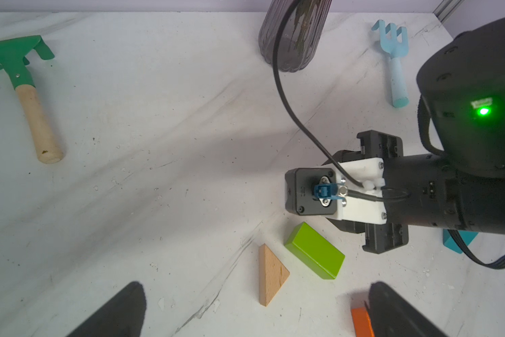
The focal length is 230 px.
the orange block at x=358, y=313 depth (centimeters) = 26.3
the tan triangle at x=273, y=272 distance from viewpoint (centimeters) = 24.3
